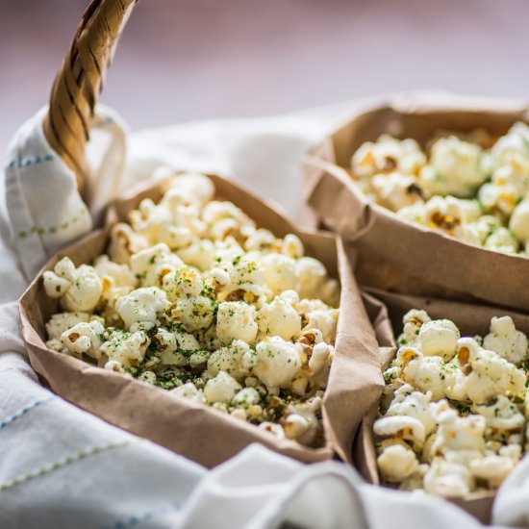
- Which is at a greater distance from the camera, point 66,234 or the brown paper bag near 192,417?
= point 66,234
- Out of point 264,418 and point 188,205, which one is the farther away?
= point 188,205
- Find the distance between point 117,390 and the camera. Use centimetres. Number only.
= 44.8
